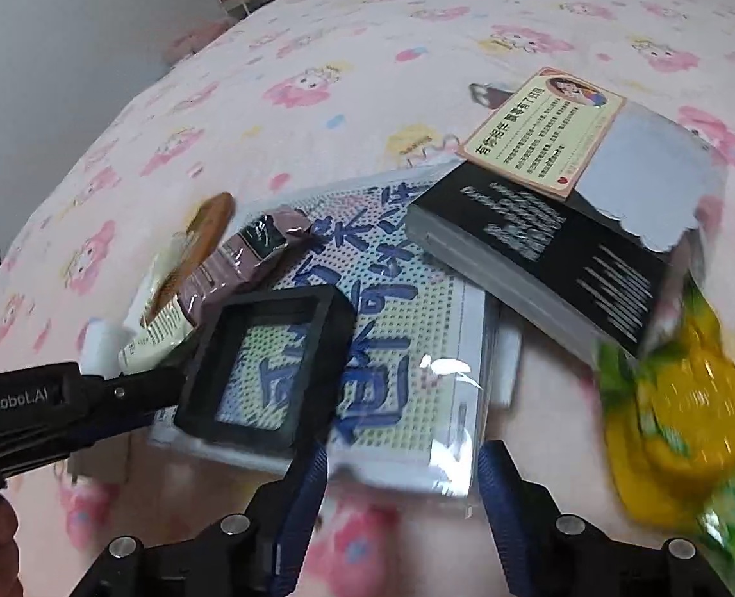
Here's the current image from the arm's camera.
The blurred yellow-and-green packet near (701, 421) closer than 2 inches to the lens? no
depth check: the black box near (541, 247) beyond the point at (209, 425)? no
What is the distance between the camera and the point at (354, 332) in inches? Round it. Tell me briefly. Close to 6 inches.
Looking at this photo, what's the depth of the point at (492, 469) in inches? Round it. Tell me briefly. I'd estimate 4 inches.
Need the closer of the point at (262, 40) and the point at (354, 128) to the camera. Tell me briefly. The point at (354, 128) sits closer.
